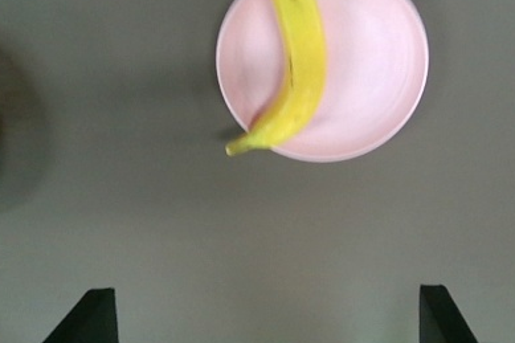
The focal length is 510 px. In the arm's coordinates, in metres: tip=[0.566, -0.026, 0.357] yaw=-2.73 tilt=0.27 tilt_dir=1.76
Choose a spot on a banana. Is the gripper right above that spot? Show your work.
Banana: pixel (294, 103)
Where the gripper would land: (307, 42)
Gap right in the picture ≈ -0.013 m
Gap up in the picture ≈ -0.059 m
Picture right, in the arm's axes = (cos(yaw), sin(yaw)) = (cos(-2.73), sin(-2.73)) = (-0.916, -0.400)
Picture up, in the arm's axes = (-sin(yaw), cos(yaw)) = (0.400, -0.916)
Move = gap right * picture right + gap up * picture up = -0.013 * (-0.916, -0.400) + (-0.059) * (0.400, -0.916) = (-0.012, 0.059) m
Target = tip + move = (0.566, -0.026) + (-0.012, 0.059) = (0.554, 0.033) m
Distance to move = sqrt((-0.012)^2 + 0.059^2) = 0.060 m
Lined up (within 0.02 m)? 0.060 >= 0.02, so no
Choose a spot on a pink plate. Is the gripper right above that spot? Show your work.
Pink plate: pixel (376, 44)
Where the gripper would land: (307, 42)
Gap right in the picture ≈ 0.064 m
Gap up in the picture ≈ -0.008 m
Picture right, in the arm's axes = (cos(yaw), sin(yaw)) = (cos(-2.73), sin(-2.73)) = (-0.916, -0.400)
Picture up, in the arm's axes = (-sin(yaw), cos(yaw)) = (0.400, -0.916)
Move = gap right * picture right + gap up * picture up = 0.064 * (-0.916, -0.400) + (-0.008) * (0.400, -0.916) = (-0.062, -0.018) m
Target = tip + move = (0.566, -0.026) + (-0.062, -0.018) = (0.504, -0.044) m
Distance to move = sqrt((-0.062)^2 + (-0.018)^2) = 0.065 m
Lined up (within 0.02 m)? 0.065 >= 0.02, so no
